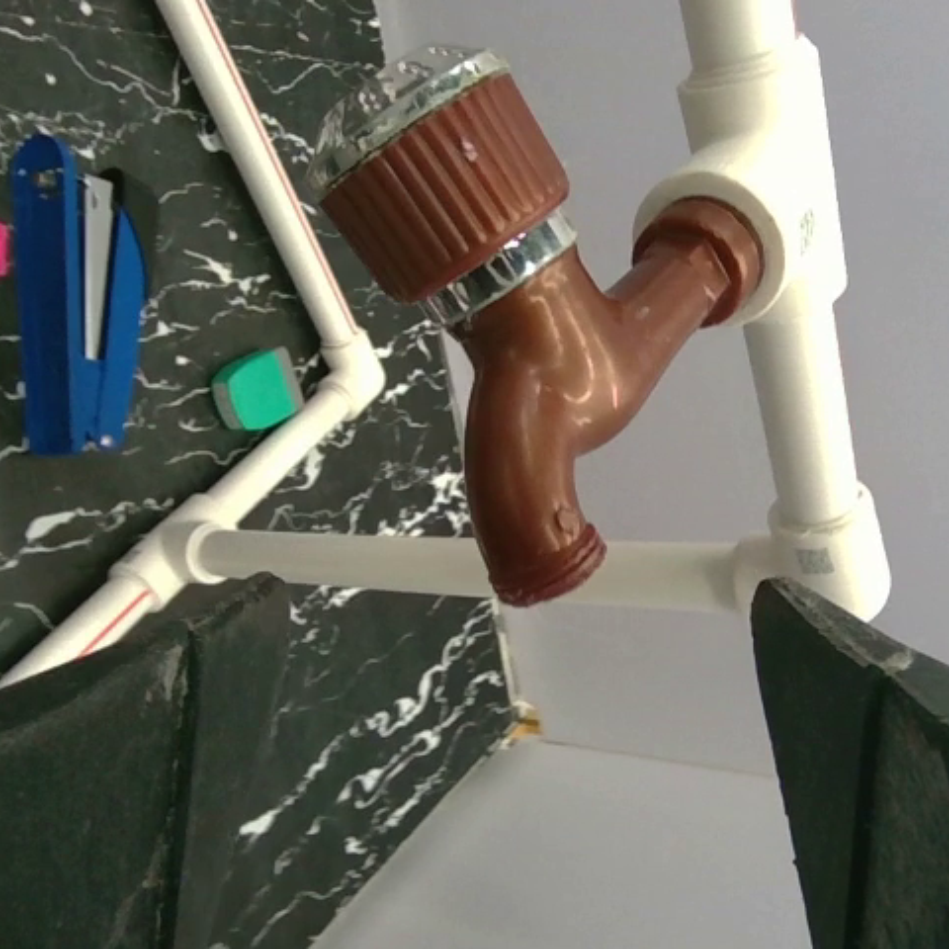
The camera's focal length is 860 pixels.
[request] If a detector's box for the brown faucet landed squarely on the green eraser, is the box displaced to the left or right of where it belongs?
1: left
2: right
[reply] 1
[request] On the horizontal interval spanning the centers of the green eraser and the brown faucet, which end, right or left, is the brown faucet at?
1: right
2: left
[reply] 1
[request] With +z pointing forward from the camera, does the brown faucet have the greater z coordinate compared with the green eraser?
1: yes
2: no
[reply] 2
